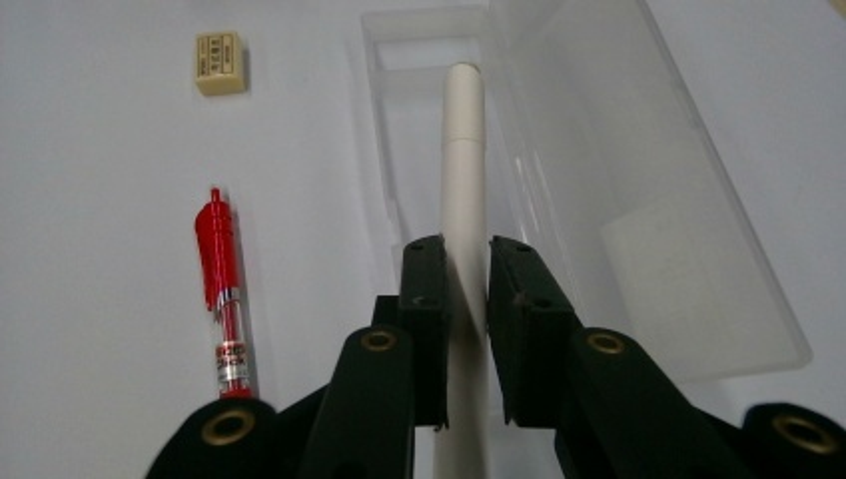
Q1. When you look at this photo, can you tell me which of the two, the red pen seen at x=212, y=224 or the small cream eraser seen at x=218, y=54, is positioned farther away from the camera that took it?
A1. small cream eraser

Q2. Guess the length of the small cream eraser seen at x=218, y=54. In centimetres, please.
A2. 3.5

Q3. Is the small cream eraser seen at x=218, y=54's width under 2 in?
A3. Yes.

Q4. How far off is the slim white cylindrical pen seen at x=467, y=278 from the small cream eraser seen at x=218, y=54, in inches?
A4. 8.3

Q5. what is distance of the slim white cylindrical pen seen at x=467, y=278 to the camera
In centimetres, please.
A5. 9.2

